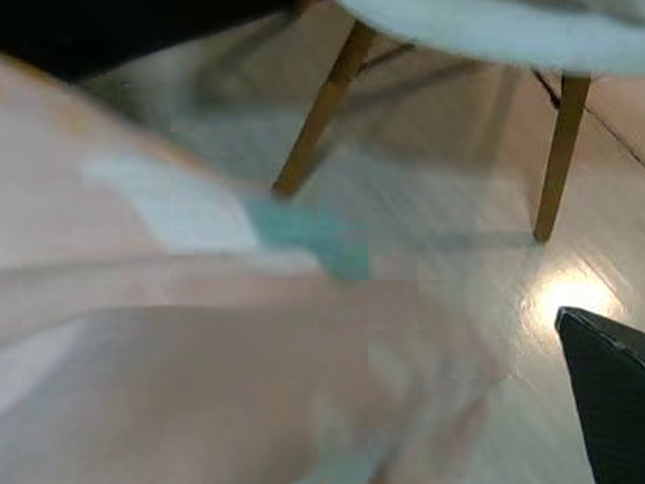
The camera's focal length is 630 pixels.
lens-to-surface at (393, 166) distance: 84.6 cm
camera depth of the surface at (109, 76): 86.2 cm
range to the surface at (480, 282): 78.2 cm
